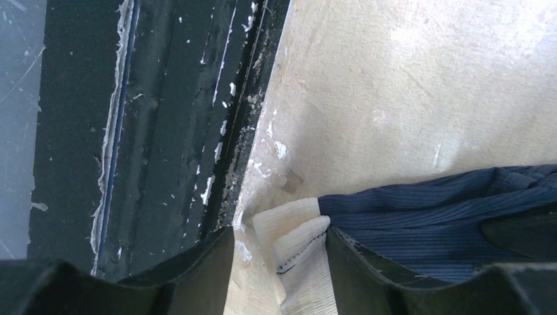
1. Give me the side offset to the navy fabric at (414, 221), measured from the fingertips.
2.5 inches right.
